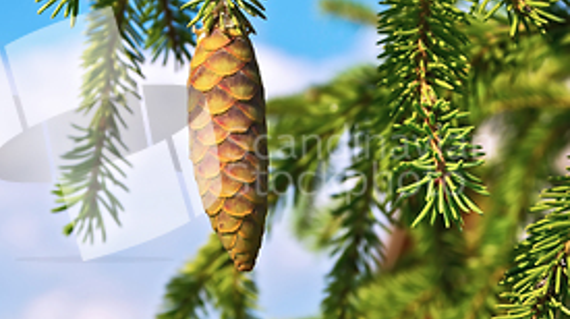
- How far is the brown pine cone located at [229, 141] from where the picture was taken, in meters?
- Approximately 0.487 m.
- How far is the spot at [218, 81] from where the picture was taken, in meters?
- Approximately 0.494 m.
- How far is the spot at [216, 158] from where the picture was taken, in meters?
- Approximately 0.487 m.
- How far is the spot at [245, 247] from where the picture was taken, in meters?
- Approximately 0.483 m.
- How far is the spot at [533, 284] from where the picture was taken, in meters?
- Approximately 0.520 m.
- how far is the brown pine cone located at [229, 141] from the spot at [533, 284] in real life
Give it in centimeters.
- Approximately 14.8 cm.
